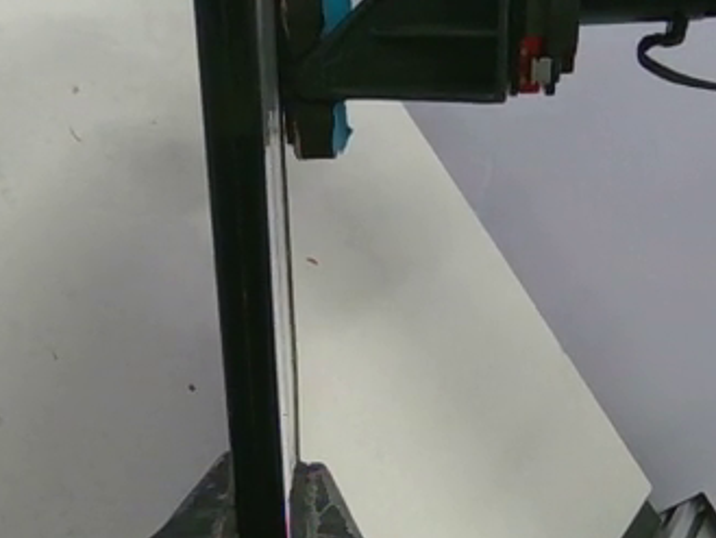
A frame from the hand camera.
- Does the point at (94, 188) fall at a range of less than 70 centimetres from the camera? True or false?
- true
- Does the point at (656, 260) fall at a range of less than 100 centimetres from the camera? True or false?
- true
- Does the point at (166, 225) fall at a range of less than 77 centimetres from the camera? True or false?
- true
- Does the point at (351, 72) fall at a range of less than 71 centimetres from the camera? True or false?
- true
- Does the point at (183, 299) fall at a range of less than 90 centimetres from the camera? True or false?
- true
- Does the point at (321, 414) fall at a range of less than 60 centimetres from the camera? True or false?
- true
